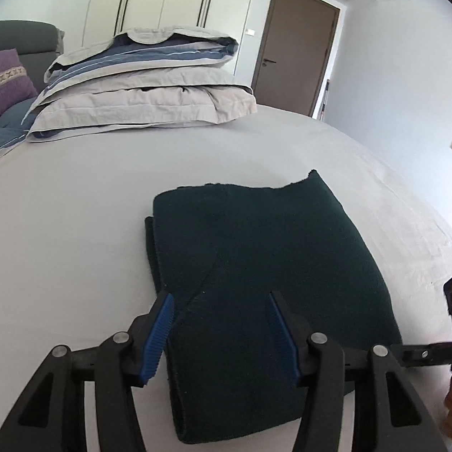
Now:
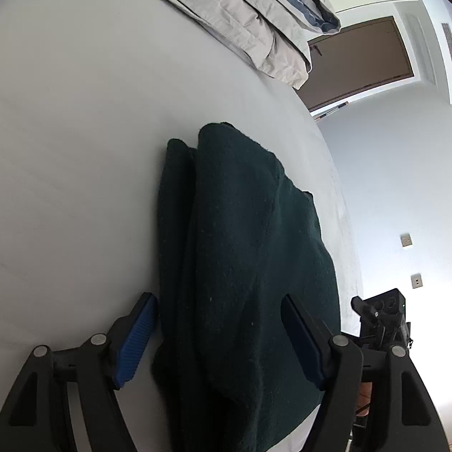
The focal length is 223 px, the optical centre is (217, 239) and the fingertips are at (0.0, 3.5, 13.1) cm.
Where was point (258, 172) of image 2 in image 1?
[199, 204]
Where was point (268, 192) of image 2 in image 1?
[215, 210]
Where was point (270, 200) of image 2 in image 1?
[220, 214]
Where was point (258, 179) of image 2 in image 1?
[200, 208]
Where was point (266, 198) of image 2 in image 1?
[214, 215]
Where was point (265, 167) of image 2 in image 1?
[209, 196]
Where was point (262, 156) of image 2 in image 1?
[204, 191]
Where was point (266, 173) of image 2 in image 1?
[209, 199]
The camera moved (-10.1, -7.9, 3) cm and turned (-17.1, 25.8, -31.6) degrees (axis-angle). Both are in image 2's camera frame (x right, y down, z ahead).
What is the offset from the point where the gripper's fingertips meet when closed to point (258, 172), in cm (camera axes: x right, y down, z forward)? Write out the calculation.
Same point in image 1: (199, 204)
Lens distortion: small
Without the rotation = (199, 204) rotated by (17.1, -25.8, 31.6) degrees = (133, 85)
Shift in x = 133 − 258 = -125 px
Pixels from centre = 133 − 217 = -84 px
Depth = (focal length × move right − pixels from centre × move ahead) / shift = (223 × (-10.1) − (-84) × 3) / (-125) = (-2252.3 − (-252)) / (-125) = -2000.3 / (-125) = 16.0 cm
Right of the camera ≈ 3.0 cm
Down from the camera ≈ -5.0 cm
Offset = (right, down, depth) − fingertips = (3.0, -5.0, 16.0) − (0.0, 3.5, 13.1) = (3.0, -8.5, 2.9) cm
Between the fingers? no
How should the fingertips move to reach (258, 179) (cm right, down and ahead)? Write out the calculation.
Same point in image 1: (200, 208)
Lens distortion: small
Without the rotation = (200, 208) rotated by (17.1, -25.8, 31.6) degrees = (131, 91)
Shift in x = 131 − 258 = -127 px
Pixels from centre = 131 − 217 = -86 px
Depth = (focal length × move right − pixels from centre × move ahead) / shift = (223 × (-10.1) − (-86) × 3) / (-127) = (-2252.3 − (-258)) / (-127) = -1994.3 / (-127) = 15.7 cm
Right of the camera ≈ 2.9 cm
Down from the camera ≈ -4.4 cm
Offset = (right, down, depth) − fingertips = (2.9, -4.4, 15.7) − (0.0, 3.5, 13.1) = (2.9, -7.9, 2.6) cm
Between the fingers? no
